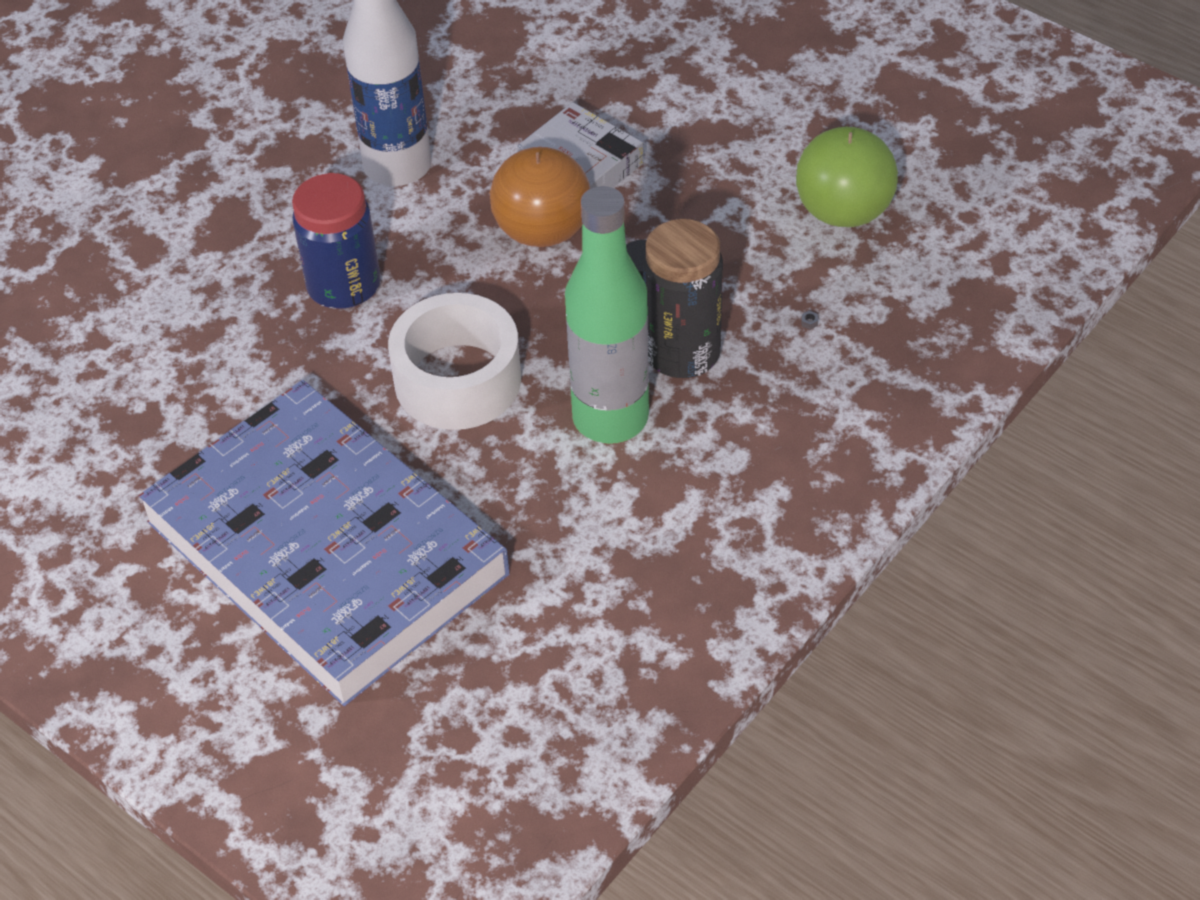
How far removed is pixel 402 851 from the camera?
4.528 ft

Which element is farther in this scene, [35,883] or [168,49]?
[35,883]

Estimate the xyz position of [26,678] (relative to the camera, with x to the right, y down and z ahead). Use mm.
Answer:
(-410, 163, 1475)

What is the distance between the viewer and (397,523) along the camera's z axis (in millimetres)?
1511

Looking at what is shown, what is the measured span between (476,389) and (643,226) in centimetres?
25.4

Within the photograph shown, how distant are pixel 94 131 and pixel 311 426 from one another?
440 millimetres

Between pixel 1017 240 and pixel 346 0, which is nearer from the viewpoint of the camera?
pixel 1017 240

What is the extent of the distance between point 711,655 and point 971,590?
3.816ft

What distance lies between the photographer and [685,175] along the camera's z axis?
1.779 meters

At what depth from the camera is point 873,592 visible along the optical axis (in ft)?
8.434

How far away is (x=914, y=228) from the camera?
1.731 m

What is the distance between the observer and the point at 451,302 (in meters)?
1.627

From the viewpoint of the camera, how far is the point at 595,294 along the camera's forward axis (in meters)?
1.476

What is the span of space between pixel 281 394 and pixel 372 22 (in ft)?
1.028

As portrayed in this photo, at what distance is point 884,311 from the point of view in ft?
5.489

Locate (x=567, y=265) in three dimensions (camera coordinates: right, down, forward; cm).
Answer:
(-2.7, -15.4, 171.5)
